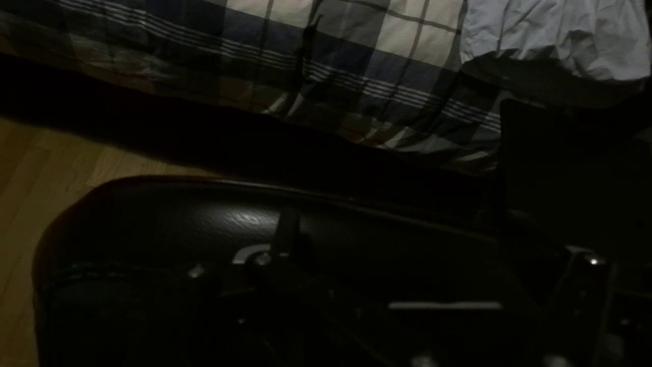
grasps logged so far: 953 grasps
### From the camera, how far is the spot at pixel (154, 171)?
44.4 inches.

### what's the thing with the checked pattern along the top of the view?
it's a plaid fabric cover, like bedding.

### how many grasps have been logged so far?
953 grasps

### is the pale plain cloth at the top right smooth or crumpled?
it's crumpled, with lots of wrinkles.

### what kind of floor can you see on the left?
it's a light brown wooden floor.

